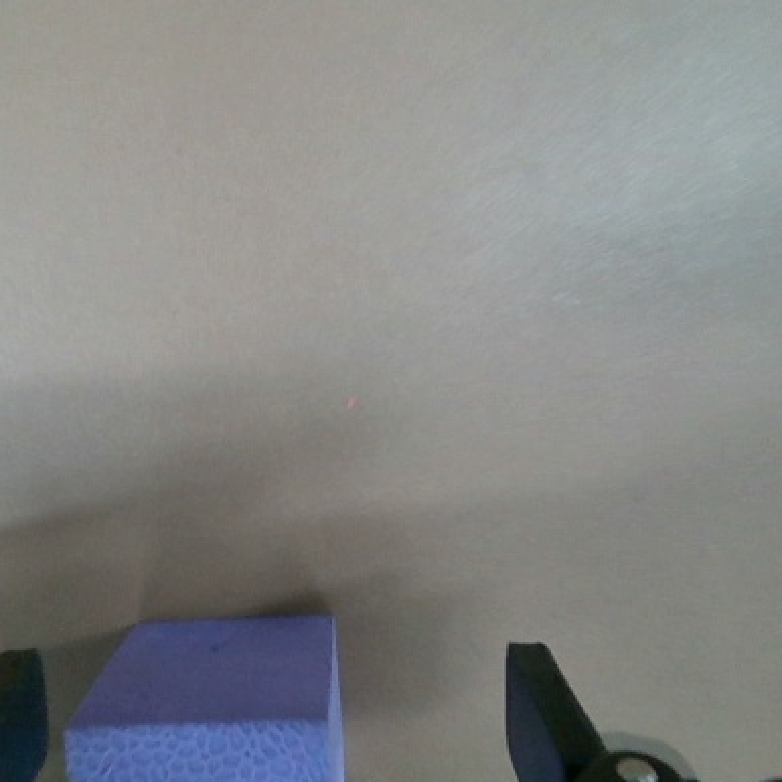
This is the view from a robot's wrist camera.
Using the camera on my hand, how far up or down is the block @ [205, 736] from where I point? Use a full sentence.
The TCP, moving up or down in the tool frame to center on the block @ [205, 736], needs to go 1.6 cm down.
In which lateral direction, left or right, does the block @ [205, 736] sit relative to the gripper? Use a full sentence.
The lateral correction needed for the block @ [205, 736] is to the left.
